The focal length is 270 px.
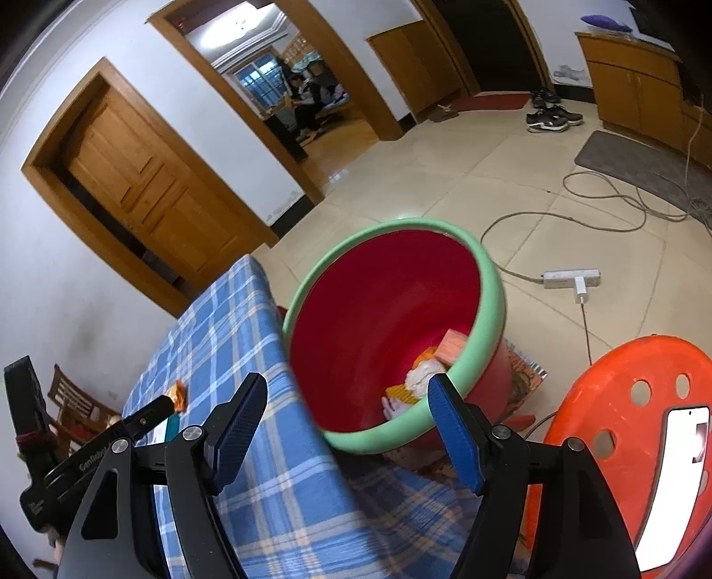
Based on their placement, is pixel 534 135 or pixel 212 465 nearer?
pixel 212 465

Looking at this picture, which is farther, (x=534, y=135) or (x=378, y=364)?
(x=534, y=135)

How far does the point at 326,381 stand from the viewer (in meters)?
0.347

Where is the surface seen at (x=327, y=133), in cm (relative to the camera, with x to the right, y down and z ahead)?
(-33.5, -256.6, 354.9)

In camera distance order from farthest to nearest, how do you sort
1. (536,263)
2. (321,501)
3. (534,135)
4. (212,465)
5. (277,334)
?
(534,135) → (536,263) → (277,334) → (321,501) → (212,465)

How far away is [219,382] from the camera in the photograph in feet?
0.965

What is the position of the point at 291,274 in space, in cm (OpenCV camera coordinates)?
(-32.8, -17.5, 152.1)

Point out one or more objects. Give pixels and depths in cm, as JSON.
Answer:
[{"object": "red bucket", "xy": [382, 307], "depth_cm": 39.1}]

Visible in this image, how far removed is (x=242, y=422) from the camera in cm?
8.4

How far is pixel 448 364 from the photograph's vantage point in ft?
1.271

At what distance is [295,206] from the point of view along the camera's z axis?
1854 mm

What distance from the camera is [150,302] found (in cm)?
161.9

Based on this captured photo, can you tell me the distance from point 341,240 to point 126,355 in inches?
75.84

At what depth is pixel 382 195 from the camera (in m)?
1.492

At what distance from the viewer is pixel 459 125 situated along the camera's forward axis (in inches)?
61.14

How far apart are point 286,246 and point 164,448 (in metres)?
1.816

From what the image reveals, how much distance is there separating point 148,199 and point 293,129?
9.802 feet

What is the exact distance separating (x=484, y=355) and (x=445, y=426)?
0.084 meters
